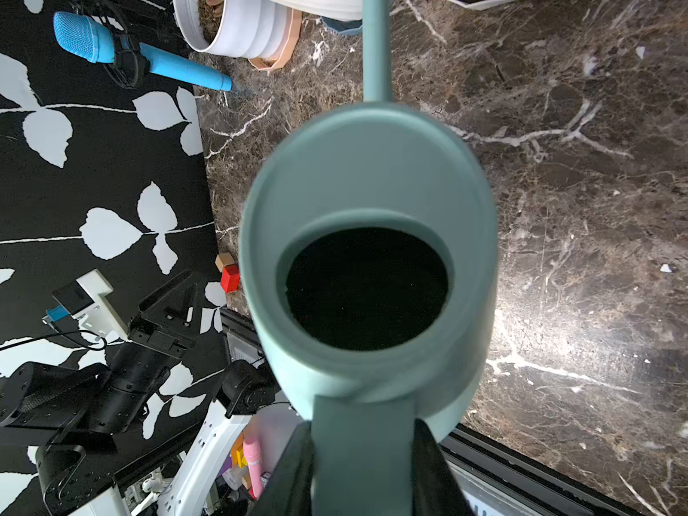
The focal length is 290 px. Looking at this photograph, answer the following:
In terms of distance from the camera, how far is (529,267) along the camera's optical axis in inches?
11.31

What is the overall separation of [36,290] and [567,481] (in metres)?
0.879

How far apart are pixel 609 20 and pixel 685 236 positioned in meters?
0.167

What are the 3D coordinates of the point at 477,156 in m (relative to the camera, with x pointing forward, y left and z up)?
(0.301, -0.142, 0.099)

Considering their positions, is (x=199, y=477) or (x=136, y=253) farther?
(x=136, y=253)

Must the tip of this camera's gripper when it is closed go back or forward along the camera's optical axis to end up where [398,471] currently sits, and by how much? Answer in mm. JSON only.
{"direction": "back", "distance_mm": 26}

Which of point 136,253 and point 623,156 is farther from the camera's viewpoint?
point 136,253

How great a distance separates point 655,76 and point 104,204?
2.739ft

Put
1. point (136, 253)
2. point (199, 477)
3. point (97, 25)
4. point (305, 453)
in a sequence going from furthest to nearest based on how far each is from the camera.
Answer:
1. point (136, 253)
2. point (199, 477)
3. point (97, 25)
4. point (305, 453)

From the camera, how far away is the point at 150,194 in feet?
2.220

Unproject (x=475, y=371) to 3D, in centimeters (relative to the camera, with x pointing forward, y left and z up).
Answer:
(8.9, -4.2, -3.3)

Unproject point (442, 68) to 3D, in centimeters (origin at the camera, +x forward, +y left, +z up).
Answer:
(30.9, -10.6, 18.8)

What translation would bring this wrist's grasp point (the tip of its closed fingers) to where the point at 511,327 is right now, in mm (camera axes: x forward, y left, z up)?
(216, -181, -19)

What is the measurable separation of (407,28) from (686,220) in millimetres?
308

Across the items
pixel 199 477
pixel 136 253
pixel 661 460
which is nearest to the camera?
pixel 661 460

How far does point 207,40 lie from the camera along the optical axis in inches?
16.60

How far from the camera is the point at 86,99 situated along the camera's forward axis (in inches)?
23.08

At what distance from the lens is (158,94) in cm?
66.7

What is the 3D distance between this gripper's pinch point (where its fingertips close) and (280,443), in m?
0.768

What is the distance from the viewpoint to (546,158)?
26.2 centimetres

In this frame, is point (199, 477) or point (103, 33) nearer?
point (103, 33)

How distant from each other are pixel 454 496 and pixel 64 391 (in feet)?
1.376

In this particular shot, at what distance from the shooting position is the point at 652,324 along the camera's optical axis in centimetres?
23.3

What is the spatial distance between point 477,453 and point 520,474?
4.9 cm

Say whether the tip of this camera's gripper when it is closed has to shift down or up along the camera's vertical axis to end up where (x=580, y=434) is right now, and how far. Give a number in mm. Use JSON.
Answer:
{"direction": "down", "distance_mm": 118}

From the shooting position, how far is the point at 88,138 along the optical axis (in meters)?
0.595

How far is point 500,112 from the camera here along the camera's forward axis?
0.280 m
